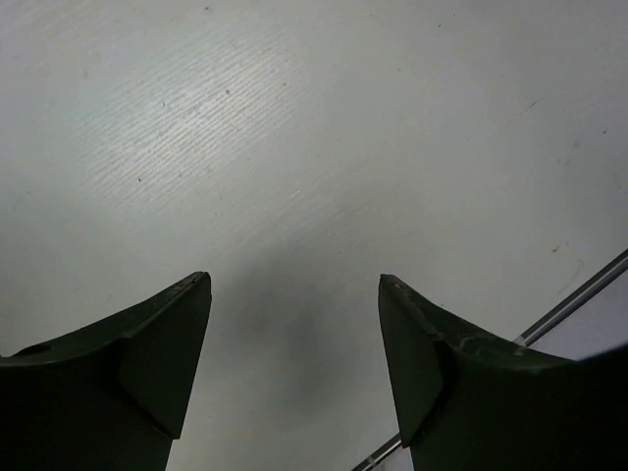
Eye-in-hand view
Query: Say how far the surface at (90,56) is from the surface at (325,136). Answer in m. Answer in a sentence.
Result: Going straight from the surface at (90,56) to the surface at (325,136) covers 0.160 m.
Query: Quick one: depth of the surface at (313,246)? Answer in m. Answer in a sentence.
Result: From where the picture was taken, the surface at (313,246) is about 0.283 m away.
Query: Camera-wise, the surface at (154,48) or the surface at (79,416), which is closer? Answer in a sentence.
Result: Weighing the surface at (154,48) against the surface at (79,416) for camera distance, the nearer is the surface at (79,416).
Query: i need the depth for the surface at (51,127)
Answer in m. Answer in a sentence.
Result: The surface at (51,127) is at a depth of 0.243 m.
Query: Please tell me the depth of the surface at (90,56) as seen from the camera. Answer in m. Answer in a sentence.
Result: From where the picture was taken, the surface at (90,56) is about 0.242 m away.
